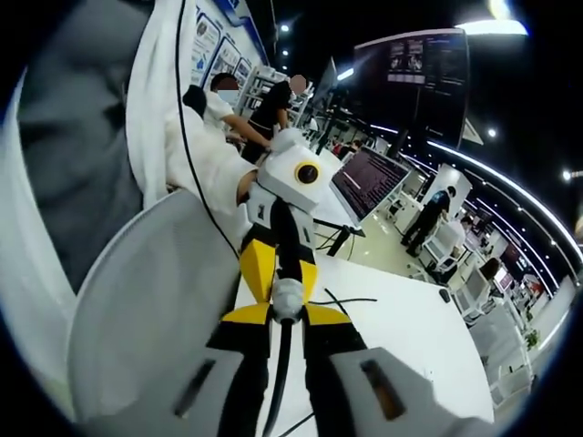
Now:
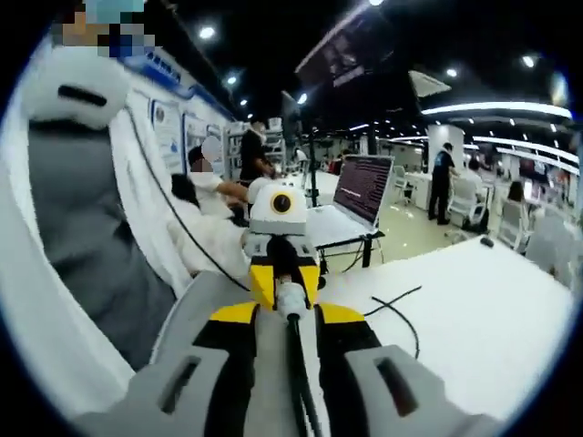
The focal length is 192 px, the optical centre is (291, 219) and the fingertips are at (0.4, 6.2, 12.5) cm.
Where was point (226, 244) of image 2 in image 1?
[221, 171]
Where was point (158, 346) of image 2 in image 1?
[104, 254]
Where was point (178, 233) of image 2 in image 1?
[174, 137]
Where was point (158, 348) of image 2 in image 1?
[104, 256]
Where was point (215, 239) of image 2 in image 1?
[211, 160]
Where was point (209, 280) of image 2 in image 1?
[185, 202]
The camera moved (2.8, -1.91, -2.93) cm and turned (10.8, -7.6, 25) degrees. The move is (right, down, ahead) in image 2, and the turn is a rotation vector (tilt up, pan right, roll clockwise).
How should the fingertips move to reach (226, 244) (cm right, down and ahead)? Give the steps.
In image 1: (221, 171)
Lens distortion: too large to triangulate
Estimated depth ≈ 31.0 cm
Right of the camera ≈ -10.9 cm
Down from the camera ≈ 4.1 cm
From the fingertips = (right, down, depth) − fingertips = (-10.9, 4.1, 31.0) − (0.4, 6.2, 12.5) = (-11.3, -2.1, 18.5) cm
Between the fingers? no
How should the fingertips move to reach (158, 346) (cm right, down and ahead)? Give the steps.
In image 1: (104, 254)
Lens distortion: too large to triangulate
Estimated depth ≈ 13.8 cm
Right of the camera ≈ -14.7 cm
Down from the camera ≈ 14.0 cm
From the fingertips = (right, down, depth) − fingertips = (-14.7, 14.0, 13.8) − (0.4, 6.2, 12.5) = (-15.1, 7.8, 1.3) cm
Between the fingers? no
